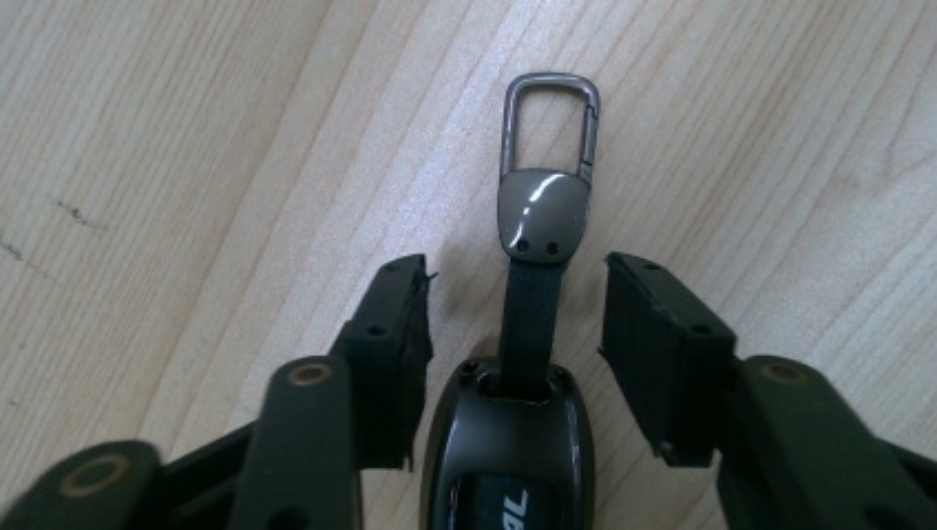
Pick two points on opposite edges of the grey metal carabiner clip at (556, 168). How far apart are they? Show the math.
Actual span ~ 2.0 cm
Opposite edges: (503, 164), (591, 172)
Span in the image = sqrt((591 - 503)**2 + (172 - 164)**2) = 88 px
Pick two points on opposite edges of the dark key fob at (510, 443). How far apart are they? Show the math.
Actual span ~ 3.0 cm
Opposite edges: (429, 443), (591, 443)
Span in the image = 591 - 429 = 162 px
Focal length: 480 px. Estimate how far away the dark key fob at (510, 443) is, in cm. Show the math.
Distance from the camera = focal length * actual span / span in the image = 480 * 3.0 / 162 = 8.9 cm
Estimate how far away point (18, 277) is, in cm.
13.6
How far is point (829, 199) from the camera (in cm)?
10.8
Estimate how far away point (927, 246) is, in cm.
10.7
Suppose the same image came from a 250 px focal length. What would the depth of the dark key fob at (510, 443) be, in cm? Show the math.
Distance from the camera = focal length * actual span / span in the image = 250 * 3.0 / 162 = 4.6 cm
